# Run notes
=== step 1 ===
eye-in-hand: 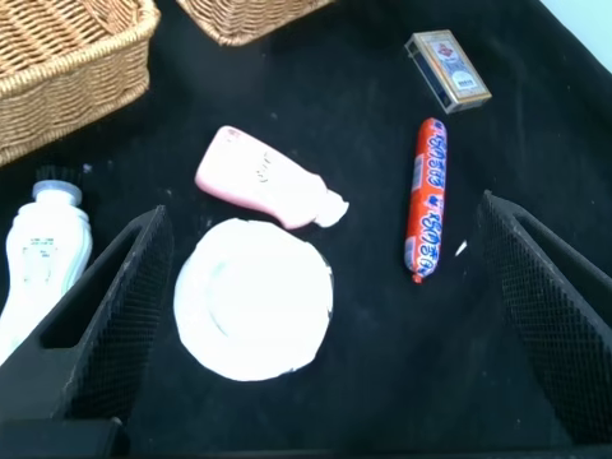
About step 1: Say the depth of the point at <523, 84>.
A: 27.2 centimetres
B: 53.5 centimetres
B
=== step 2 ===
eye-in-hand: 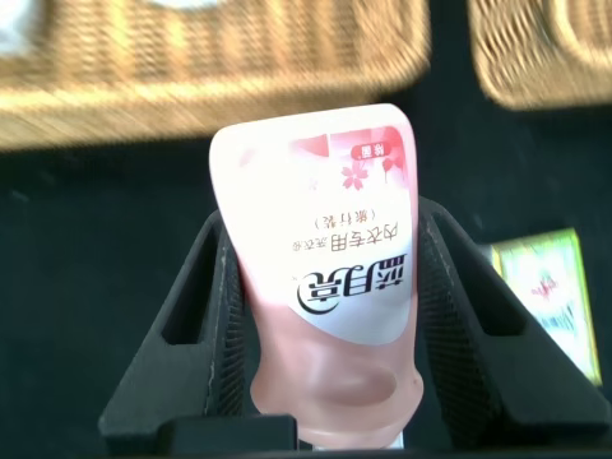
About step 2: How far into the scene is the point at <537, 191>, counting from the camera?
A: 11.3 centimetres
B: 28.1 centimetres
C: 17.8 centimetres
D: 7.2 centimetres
B
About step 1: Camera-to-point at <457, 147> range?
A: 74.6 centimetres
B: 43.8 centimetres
B
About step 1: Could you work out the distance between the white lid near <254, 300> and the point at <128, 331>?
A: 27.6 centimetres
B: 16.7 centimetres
B
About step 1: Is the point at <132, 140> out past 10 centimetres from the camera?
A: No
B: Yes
B
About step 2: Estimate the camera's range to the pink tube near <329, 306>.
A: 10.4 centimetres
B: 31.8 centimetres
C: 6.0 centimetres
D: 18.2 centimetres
A
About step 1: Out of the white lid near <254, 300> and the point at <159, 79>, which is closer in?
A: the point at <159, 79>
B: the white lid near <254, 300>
B
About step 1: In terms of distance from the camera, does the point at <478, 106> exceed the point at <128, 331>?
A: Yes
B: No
A
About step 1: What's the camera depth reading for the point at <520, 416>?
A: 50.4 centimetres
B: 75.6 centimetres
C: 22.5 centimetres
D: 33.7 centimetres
D
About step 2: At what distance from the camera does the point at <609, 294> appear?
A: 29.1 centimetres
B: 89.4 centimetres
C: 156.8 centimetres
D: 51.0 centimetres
A
